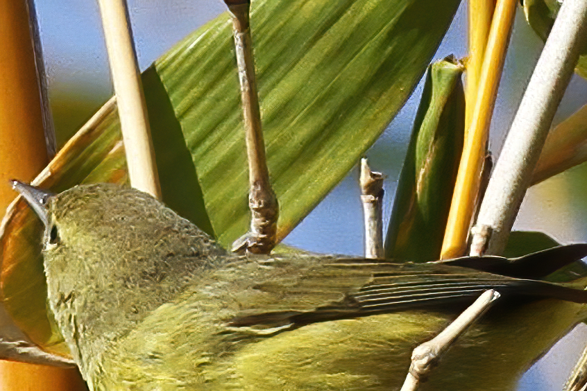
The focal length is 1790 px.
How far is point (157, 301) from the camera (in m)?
0.31
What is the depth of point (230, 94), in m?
0.31
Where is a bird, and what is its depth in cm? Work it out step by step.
Position in the image: (282, 342)
Opposite edges: (51, 310), (543, 351)
Size in the image = sqrt((543 - 51)^2 + (351 - 310)^2) = 494 px
Real size: about 8.2 cm
Distance = focal length * real size / size in the image = 1790 * 8.2 / 494 = 29.7 cm
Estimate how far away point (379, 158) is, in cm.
37.2
